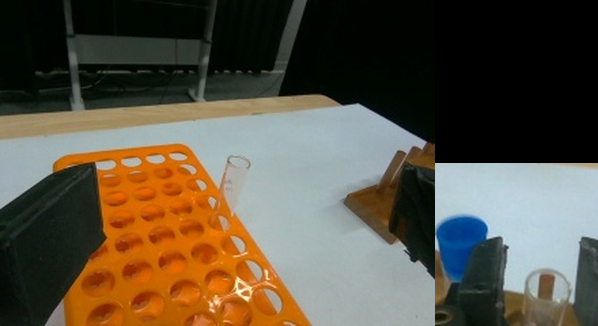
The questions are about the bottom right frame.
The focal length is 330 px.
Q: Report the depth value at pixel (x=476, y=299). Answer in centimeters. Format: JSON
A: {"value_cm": 7.0}
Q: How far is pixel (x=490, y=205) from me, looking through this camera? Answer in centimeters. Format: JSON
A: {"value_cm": 31.8}
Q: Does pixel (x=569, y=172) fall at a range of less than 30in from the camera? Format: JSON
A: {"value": true}
